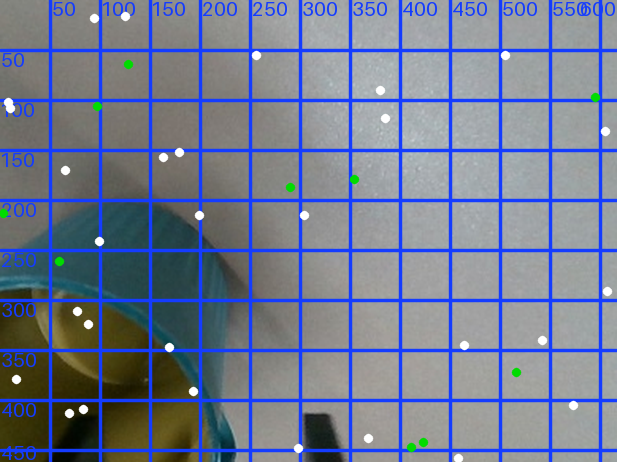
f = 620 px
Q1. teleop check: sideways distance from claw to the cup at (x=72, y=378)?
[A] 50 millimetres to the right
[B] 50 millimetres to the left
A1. [B]

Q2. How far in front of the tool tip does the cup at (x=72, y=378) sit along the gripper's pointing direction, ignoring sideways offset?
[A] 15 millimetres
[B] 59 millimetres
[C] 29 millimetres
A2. [B]

